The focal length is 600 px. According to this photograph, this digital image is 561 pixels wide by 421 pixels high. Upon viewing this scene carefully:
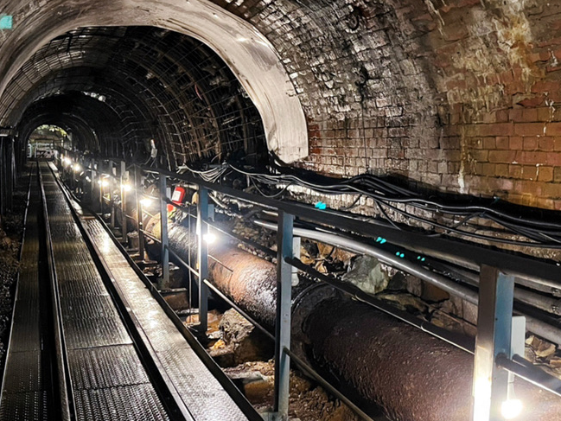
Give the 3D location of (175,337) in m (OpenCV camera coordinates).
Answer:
(-0.83, 1.00, 4.69)

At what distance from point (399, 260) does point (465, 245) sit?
827mm

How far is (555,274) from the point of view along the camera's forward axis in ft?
5.36

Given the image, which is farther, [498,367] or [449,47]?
[449,47]

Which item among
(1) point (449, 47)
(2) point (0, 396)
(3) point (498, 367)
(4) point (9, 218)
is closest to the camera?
(3) point (498, 367)

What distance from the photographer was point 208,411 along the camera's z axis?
3.42 meters

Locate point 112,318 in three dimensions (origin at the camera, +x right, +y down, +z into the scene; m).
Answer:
(-1.55, 1.00, 5.51)

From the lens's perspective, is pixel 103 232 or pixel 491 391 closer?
pixel 491 391

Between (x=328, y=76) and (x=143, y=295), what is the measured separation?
3.29 meters

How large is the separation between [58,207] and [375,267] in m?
12.4

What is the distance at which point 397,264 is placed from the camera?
2.79 m

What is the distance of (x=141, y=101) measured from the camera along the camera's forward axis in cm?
1441

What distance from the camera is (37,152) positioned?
201ft

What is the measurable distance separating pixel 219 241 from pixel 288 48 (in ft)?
8.16

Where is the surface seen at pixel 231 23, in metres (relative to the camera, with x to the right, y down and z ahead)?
(-0.62, -2.33, 7.50)

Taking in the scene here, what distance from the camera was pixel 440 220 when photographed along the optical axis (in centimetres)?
593

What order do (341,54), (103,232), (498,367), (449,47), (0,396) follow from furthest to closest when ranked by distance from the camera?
(103,232) → (341,54) → (449,47) → (0,396) → (498,367)

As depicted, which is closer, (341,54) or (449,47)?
(449,47)

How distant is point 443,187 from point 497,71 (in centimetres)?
127

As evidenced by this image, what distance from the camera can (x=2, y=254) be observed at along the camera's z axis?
955cm

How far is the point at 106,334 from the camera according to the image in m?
5.00

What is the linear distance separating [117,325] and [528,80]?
4.00 meters

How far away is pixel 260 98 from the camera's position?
891 centimetres
